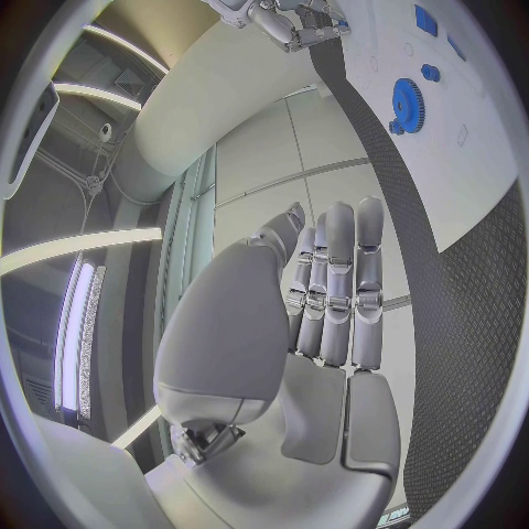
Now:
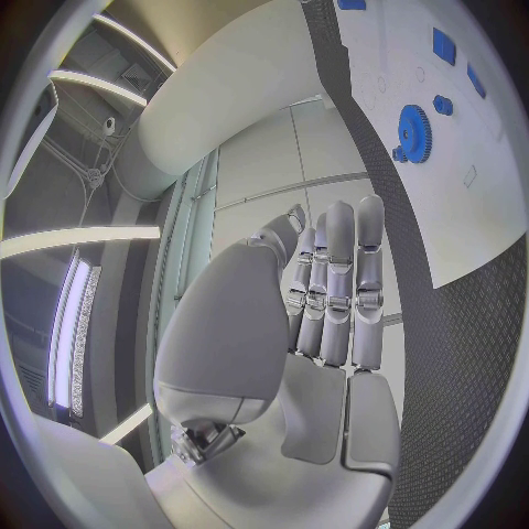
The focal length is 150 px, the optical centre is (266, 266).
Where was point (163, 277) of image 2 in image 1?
[167, 278]
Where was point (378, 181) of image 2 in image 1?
[377, 158]
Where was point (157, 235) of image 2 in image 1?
[158, 236]
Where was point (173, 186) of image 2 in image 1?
[172, 187]
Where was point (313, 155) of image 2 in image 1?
[311, 145]
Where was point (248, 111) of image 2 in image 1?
[244, 106]
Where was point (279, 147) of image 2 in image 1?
[276, 139]
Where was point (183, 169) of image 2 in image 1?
[181, 169]
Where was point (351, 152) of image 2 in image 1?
[348, 139]
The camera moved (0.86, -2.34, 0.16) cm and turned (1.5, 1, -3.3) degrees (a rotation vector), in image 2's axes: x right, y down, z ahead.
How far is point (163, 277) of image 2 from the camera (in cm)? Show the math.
Match in image 1: (167, 278)
Lens distortion: too large to triangulate
Depth ≈ 169.4 cm
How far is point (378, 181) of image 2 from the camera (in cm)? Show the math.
Match in image 1: (377, 158)
Lens distortion: too large to triangulate
Depth ≈ 26.9 cm
